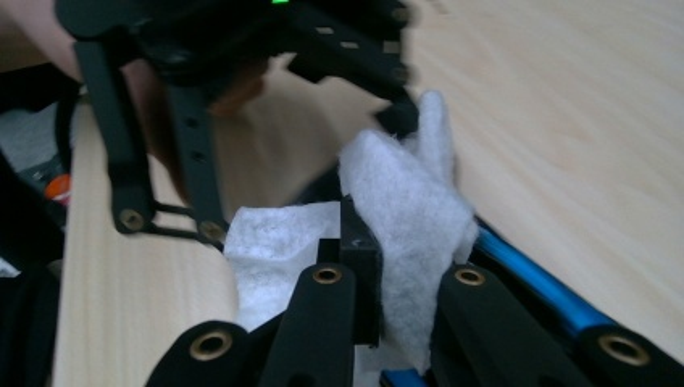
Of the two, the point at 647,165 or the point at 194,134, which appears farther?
the point at 647,165

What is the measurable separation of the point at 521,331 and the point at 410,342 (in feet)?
0.082

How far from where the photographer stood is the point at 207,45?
10.4 centimetres

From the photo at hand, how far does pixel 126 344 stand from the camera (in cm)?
14.1

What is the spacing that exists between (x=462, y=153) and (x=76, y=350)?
191mm

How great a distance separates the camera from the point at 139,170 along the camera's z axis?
3.97 inches

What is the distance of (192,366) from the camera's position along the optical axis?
0.051 meters

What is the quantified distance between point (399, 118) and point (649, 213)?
113 mm

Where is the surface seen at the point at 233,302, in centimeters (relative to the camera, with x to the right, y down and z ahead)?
(-4.5, 4.5, 14.6)

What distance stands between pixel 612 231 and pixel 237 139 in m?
0.186

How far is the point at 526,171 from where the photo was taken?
0.165 meters

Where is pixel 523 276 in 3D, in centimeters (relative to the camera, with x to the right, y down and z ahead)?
(4.8, 2.2, 9.2)

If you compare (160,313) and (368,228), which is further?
(160,313)

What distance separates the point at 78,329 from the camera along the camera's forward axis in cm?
14.7

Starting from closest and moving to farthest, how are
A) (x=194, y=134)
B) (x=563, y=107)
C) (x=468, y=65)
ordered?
(x=194, y=134), (x=563, y=107), (x=468, y=65)

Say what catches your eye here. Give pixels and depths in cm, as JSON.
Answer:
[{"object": "wipe", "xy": [412, 218], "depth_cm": 7.7}]

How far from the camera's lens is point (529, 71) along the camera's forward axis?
204mm

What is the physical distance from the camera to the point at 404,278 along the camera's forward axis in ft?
0.240
